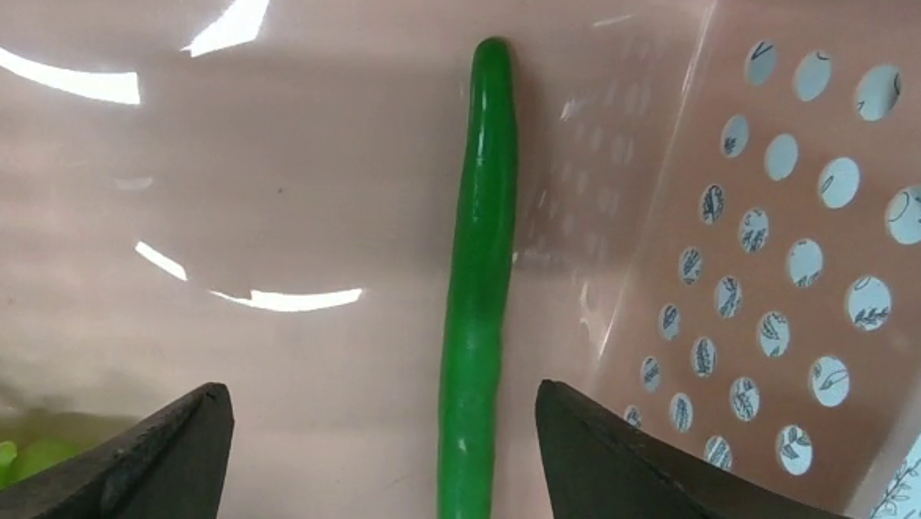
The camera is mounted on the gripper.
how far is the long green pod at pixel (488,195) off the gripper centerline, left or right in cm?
2.5 to the right
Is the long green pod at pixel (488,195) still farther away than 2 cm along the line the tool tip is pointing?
Yes.
